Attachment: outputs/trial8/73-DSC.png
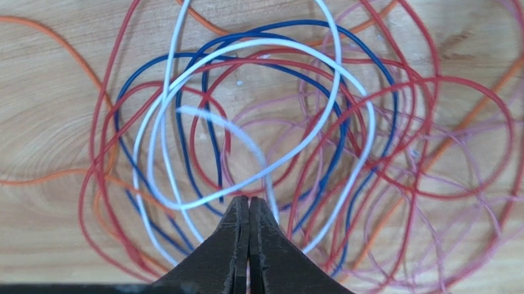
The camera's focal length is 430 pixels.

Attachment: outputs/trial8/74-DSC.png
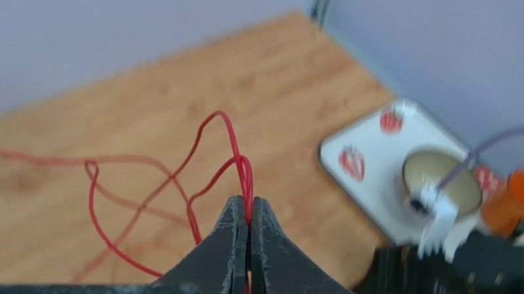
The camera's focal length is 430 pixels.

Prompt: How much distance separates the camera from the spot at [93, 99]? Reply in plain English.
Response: Around 75.7 centimeters.

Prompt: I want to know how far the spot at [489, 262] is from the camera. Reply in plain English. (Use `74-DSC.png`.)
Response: Around 38.4 centimeters.

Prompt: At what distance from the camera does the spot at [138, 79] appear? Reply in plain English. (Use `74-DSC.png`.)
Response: It's roughly 80.2 centimeters from the lens.

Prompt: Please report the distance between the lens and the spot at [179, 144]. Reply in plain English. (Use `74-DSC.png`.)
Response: 72.3 centimeters from the camera.

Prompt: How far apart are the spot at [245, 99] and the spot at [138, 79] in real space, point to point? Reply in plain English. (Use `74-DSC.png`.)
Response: I'd say 20.6 centimeters.

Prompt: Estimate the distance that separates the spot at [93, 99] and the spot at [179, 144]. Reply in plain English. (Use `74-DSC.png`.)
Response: Just about 18.6 centimeters.

